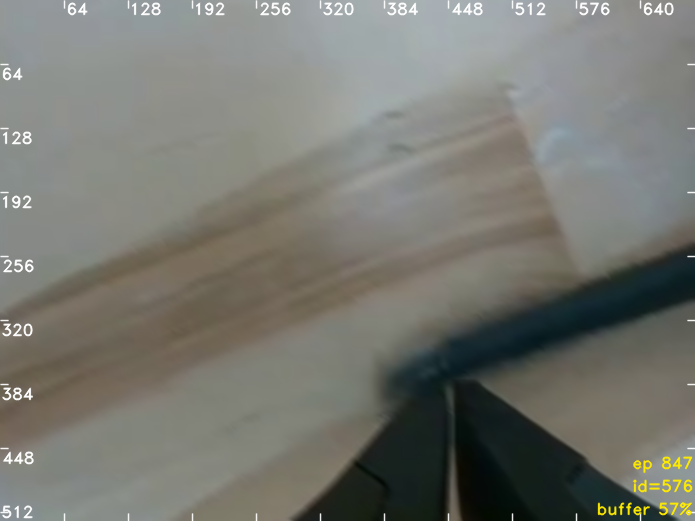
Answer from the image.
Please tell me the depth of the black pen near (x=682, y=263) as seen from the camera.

120 mm

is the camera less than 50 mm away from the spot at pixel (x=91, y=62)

no

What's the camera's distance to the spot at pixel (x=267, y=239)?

107 mm

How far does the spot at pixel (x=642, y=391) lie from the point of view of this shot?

126 mm

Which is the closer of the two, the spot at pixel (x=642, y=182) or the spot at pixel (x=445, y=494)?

the spot at pixel (x=445, y=494)

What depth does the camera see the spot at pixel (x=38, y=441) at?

105 mm

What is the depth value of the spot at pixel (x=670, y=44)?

115 mm

